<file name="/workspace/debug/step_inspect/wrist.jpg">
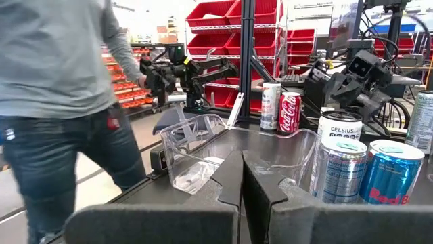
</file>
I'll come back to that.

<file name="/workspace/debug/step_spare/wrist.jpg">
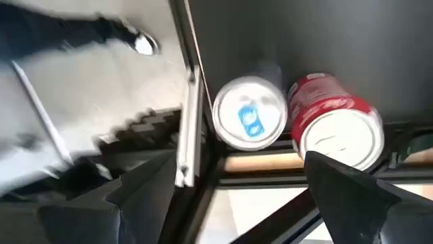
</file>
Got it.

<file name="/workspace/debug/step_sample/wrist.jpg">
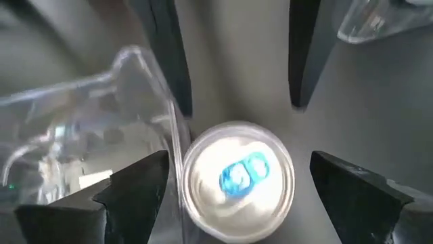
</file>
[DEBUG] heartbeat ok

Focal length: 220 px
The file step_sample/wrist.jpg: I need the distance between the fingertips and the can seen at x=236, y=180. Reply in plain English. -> From the fingertips, the distance to the can seen at x=236, y=180 comes to 1 centimetre.
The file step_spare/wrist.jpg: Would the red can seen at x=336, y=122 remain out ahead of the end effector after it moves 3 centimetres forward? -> Yes.
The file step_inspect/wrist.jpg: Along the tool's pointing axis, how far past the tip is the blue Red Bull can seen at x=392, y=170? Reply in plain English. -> The forward offset of the blue Red Bull can seen at x=392, y=170 from the gripper's fingertips along the gripper's axis is 12 centimetres.
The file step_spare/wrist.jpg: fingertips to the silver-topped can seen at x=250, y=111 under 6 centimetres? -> No.
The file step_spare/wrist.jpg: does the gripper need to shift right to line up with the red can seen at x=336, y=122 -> Yes.
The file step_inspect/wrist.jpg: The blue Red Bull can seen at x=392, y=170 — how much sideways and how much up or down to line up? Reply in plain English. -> In the wrist camera view, aligning the jaws with the blue Red Bull can seen at x=392, y=170 takes a move of 19 centimetres to the right and 8 centimetres down.
